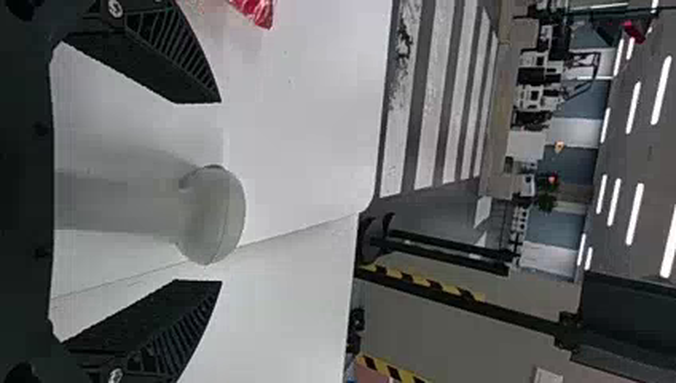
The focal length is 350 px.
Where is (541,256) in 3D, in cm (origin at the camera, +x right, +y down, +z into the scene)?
(749.8, 250.8, 1304.9)

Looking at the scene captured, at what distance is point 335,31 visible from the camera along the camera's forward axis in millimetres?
415

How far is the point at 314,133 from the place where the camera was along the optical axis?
1.343ft

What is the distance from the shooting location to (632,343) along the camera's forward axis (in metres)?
1.06

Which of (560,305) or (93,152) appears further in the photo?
(560,305)

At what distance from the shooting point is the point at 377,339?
7.747ft

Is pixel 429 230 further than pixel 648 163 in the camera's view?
No

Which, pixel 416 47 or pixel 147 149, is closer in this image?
pixel 147 149

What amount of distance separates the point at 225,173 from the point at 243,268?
0.19m

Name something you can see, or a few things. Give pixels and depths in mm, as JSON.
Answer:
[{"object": "scanner", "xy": [209, 214], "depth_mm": 220}]

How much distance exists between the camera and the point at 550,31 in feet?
24.95

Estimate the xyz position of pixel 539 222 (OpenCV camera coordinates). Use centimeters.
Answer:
(744.4, 123.7, 1306.9)

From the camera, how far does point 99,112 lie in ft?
0.71

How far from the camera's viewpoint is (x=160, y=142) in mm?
252

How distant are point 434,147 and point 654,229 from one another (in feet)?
15.94

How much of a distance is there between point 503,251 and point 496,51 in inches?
179.41

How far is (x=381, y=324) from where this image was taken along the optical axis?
234.8cm

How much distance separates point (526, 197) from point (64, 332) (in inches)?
552.87
